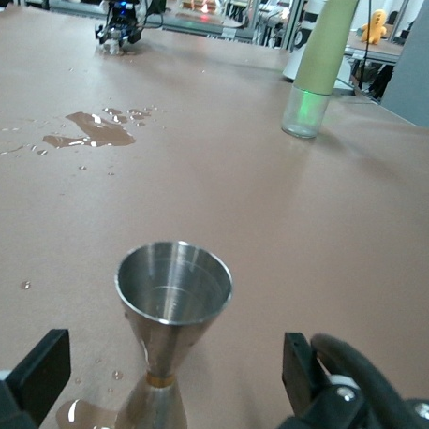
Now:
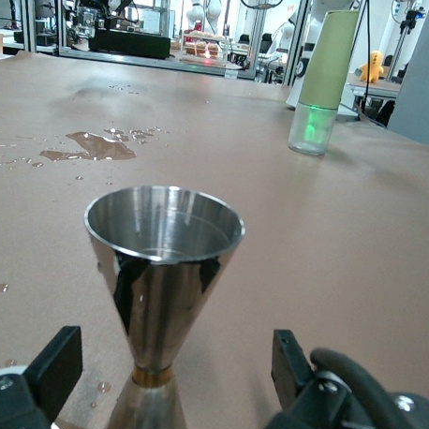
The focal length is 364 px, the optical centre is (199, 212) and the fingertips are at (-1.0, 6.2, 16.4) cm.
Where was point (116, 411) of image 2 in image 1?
[133, 401]
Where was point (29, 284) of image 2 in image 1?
[48, 281]
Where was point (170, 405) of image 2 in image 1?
[173, 398]
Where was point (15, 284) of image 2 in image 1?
[36, 281]
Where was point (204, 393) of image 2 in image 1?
[198, 380]
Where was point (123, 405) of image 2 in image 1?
[137, 397]
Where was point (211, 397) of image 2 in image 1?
[203, 383]
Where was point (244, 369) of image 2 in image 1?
[231, 358]
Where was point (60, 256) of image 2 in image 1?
[72, 253]
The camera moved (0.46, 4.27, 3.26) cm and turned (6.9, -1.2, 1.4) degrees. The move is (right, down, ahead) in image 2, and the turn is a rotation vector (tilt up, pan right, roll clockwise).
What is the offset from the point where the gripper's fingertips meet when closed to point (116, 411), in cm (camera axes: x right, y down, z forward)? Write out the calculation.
Same point in image 1: (133, 401)
Lens distortion: small
Without the rotation = (133, 401) rotated by (-6.9, 1.2, -1.4) degrees = (142, 461)
Disparity in y = 461 - 411 = 50 px
Pixels from centre = 461 - 212 = 249 px
Depth = (focal length × move down - pixels from centre × move ahead) / disparity = (364 × 4.27 - 249 × 3.26) / 50 = (1554.28 - 811.74) / 50 = 742.54 / 50 = 14.9 cm
Right of the camera = (x - centre x) × depth / focal length = (116 - 199) × 14.9 / 364 = -3.4 cm
Down from the camera = (y - centre y) × depth / focal length = (411 - 212) × 14.9 / 364 = 8.1 cm
From the fingertips = (right, down, depth) - fingertips = (-3.4, 8.1, 14.9) - (-1.0, 6.2, 16.4) = (-2.4, 1.9, -1.5) cm
Between the fingers? maybe
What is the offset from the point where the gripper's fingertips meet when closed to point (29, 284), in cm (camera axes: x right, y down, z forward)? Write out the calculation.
Same point in image 1: (48, 281)
Lens distortion: small
Without the rotation = (48, 281) rotated by (-6.9, 1.2, -1.4) degrees = (55, 331)
Disparity in y = 331 - 284 = 47 px
Pixels from centre = 331 - 212 = 119 px
Depth = (focal length × move down - pixels from centre × move ahead) / disparity = (364 × 4.27 - 119 × 3.26) / 47 = (1554.28 - 387.94) / 47 = 1166.34 / 47 = 24.8 cm
Right of the camera = (x - centre x) × depth / focal length = (29 - 199) × 24.8 / 364 = -11.6 cm
Down from the camera = (y - centre y) × depth / focal length = (284 - 212) × 24.8 / 364 = 4.9 cm
From the fingertips = (right, down, depth) - fingertips = (-11.6, 4.9, 24.8) - (-1.0, 6.2, 16.4) = (-10.6, -1.3, 8.4) cm
Between the fingers? no
